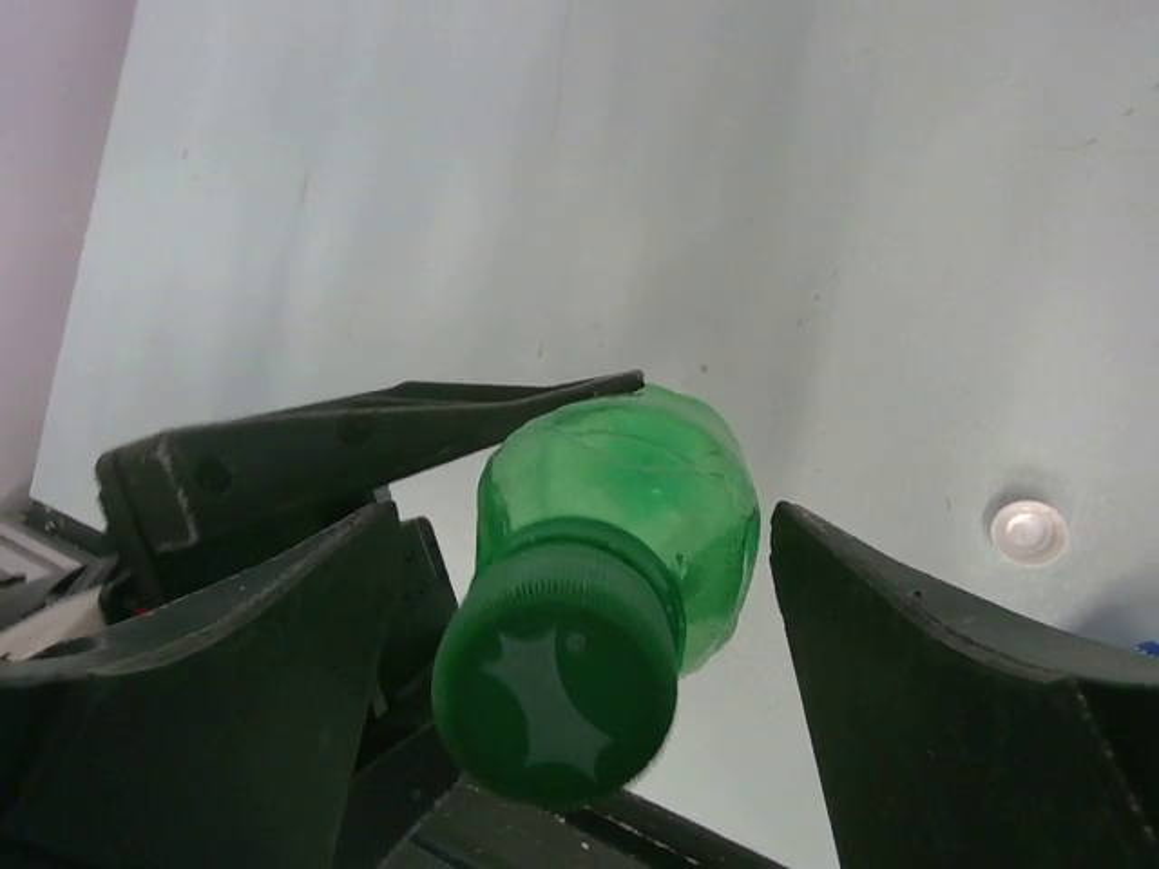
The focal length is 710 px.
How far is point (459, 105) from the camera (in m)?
0.483
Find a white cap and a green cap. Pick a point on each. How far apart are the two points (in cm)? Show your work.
White cap: at (1027, 529), depth ≈ 33.7 cm
Green cap: at (553, 692), depth ≈ 8.3 cm
Offset across the image ≈ 21.6 cm
Depth offset = 33.7 - 8.3 = 25.4 cm
Distance = sqrt(offset across the image^2 + depth offset^2) = sqrt(21.6^2 + 25.4^2) = 33.3 cm
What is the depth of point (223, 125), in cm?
57.2
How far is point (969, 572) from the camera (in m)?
0.349
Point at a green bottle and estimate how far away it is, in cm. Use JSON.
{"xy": [622, 520], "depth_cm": 10.5}
